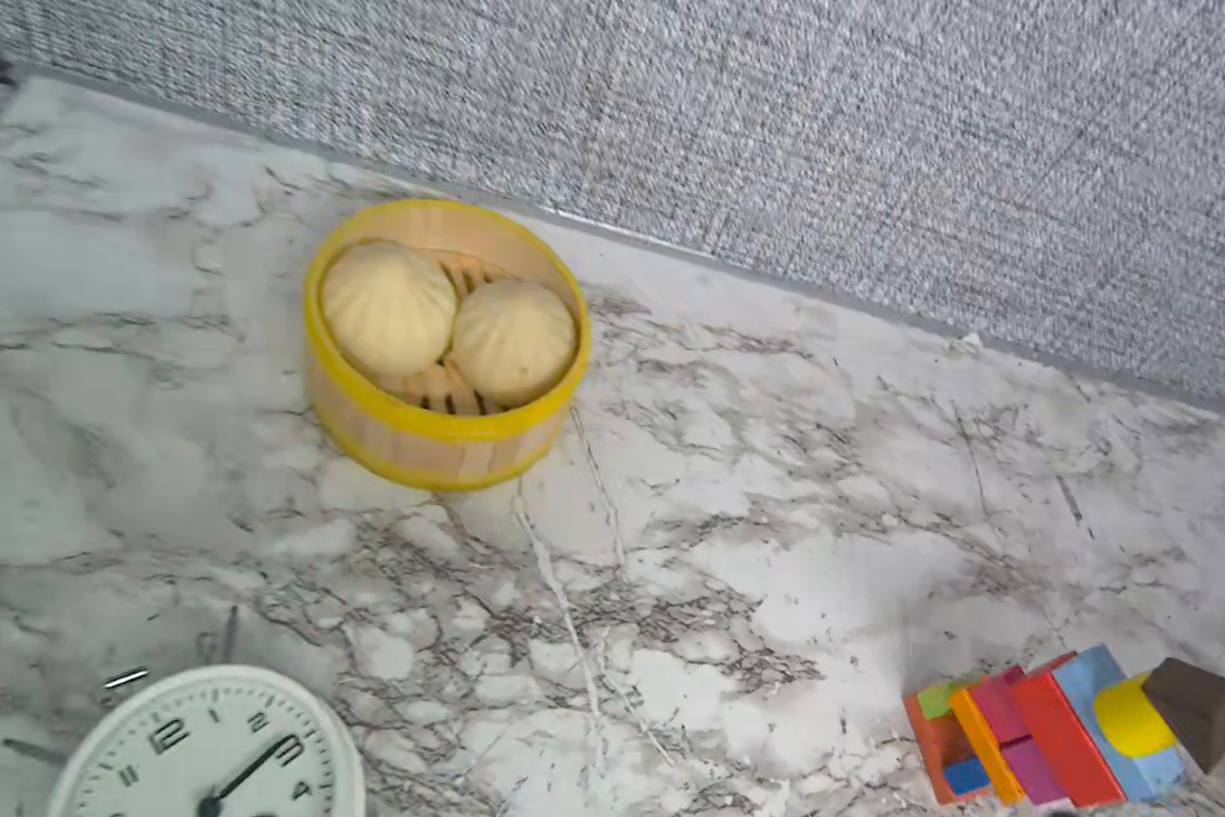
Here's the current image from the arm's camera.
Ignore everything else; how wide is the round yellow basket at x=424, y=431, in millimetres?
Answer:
Maybe 158 mm.
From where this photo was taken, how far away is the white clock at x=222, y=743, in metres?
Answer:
0.301 m, roughly.
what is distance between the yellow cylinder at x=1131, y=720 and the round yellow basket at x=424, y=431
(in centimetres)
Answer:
They're about 35.9 cm apart.
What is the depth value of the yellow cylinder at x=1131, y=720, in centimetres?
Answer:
That's 33.3 cm.
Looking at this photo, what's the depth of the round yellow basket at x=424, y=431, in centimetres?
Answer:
It's 39.4 cm away.
